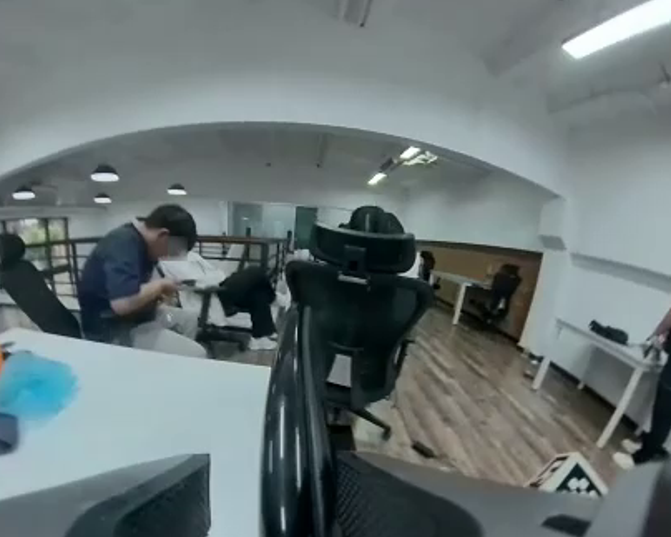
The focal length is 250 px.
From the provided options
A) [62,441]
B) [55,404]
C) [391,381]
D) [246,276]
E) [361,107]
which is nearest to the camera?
[62,441]

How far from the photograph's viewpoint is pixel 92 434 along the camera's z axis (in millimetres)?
192

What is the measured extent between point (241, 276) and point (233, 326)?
0.728m

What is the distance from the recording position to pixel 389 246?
2.461 ft

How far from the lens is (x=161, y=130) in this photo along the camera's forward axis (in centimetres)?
234.0

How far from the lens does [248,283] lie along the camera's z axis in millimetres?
1970

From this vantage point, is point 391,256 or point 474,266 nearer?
point 391,256

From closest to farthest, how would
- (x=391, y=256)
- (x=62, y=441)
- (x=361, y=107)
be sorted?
(x=62, y=441) < (x=391, y=256) < (x=361, y=107)

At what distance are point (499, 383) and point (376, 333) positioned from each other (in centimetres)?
215.3

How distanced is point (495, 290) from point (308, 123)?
11.316 feet

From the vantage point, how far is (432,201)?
19.148ft

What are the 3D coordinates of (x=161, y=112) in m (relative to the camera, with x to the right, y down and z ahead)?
(-1.742, -1.835, 2.232)

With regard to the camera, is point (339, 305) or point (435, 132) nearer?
point (339, 305)

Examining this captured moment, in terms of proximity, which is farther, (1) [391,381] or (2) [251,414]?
(1) [391,381]

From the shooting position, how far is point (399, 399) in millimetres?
1724

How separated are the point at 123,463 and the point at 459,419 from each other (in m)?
2.004

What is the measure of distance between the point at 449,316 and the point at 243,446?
5057 mm

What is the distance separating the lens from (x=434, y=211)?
229.81 inches

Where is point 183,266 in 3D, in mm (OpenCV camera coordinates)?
(-1109, -54, 1657)

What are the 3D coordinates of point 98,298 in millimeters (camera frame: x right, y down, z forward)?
(-1023, 77, 797)

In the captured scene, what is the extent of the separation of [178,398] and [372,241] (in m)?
0.611

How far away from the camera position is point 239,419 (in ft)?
1.042

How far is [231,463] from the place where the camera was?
232 mm
